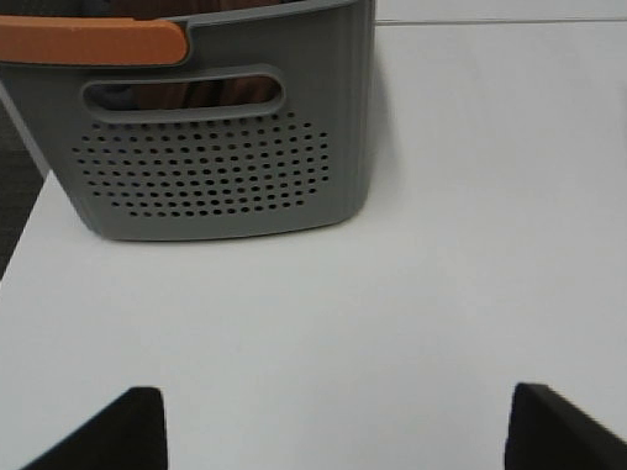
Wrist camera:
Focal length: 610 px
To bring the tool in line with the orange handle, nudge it left.
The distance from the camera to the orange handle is 329 mm.
